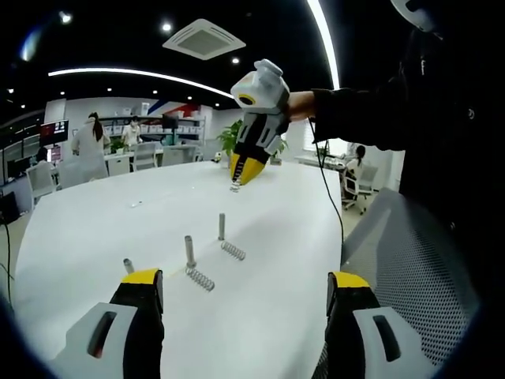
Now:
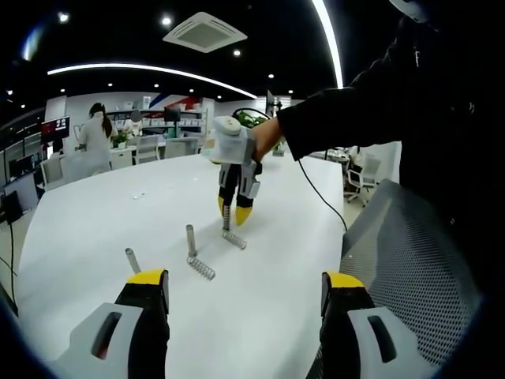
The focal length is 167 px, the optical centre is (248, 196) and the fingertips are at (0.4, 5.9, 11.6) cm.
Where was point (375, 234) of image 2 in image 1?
[375, 241]
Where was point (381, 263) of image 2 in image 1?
[381, 269]
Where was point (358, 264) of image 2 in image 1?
[358, 272]
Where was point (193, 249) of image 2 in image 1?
[192, 259]
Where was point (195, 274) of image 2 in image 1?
[194, 285]
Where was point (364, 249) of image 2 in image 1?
[364, 257]
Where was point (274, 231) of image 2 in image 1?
[273, 240]
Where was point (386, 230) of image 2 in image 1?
[386, 236]
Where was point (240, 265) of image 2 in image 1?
[239, 276]
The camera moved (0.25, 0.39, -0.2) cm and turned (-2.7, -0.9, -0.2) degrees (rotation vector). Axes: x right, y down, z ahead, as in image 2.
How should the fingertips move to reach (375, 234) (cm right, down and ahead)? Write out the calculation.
Same point in image 1: (375, 241)
Lens distortion: too large to triangulate
Depth: about 24.3 cm
Right of the camera: about 23.8 cm
Down from the camera: about 7.1 cm
Offset = (right, down, depth) - fingertips = (23.8, 7.1, 24.3) - (0.4, 5.9, 11.6) = (23.4, 1.2, 12.7) cm
Between the fingers? no
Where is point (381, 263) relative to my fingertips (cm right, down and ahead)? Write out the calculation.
Same point in image 1: (381, 269)
Lens distortion: too large to triangulate
Depth: about 18.1 cm
Right of the camera: about 20.4 cm
Down from the camera: about 10.3 cm
Offset = (right, down, depth) - fingertips = (20.4, 10.3, 18.1) - (0.4, 5.9, 11.6) = (20.0, 4.4, 6.5) cm
Between the fingers? no
